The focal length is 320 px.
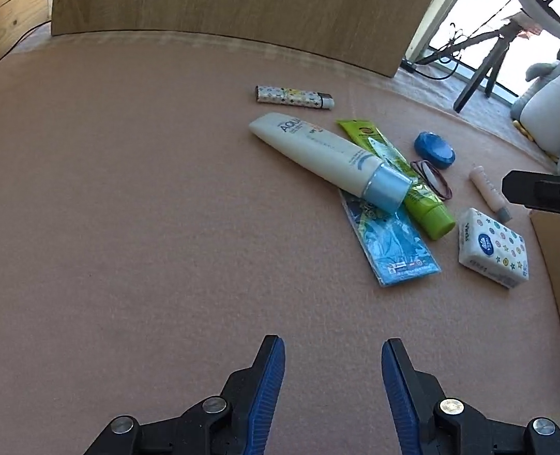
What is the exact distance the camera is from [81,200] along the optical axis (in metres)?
0.210

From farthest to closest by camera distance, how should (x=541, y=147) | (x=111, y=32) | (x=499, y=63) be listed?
(x=541, y=147) → (x=499, y=63) → (x=111, y=32)

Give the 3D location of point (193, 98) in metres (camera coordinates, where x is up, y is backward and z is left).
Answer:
(0.129, -0.293, 0.090)

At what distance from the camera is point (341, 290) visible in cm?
21.2

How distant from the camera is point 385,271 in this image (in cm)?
21.6

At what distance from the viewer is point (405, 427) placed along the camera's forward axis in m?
0.067

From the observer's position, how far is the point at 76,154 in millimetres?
231

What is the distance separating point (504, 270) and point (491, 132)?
0.974 feet

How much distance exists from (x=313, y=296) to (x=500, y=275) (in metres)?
0.179

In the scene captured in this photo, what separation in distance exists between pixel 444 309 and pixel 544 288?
0.168 metres

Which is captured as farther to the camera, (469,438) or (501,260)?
(501,260)

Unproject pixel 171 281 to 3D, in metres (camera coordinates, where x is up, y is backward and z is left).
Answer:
(-0.032, -0.193, 0.069)

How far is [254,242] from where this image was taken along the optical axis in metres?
0.219

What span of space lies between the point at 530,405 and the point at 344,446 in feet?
0.607

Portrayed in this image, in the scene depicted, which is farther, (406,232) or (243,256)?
(406,232)

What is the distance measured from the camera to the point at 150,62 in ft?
1.054

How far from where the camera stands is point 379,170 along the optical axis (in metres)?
0.234

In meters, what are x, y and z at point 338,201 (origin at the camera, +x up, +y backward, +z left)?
(0.021, -0.255, -0.047)

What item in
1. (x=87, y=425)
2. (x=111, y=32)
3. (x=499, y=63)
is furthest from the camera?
(x=499, y=63)

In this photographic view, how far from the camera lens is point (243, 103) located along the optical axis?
30.3 centimetres

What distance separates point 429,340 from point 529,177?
135mm

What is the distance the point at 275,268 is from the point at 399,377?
0.137 metres

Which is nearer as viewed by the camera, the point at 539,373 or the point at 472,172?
the point at 539,373
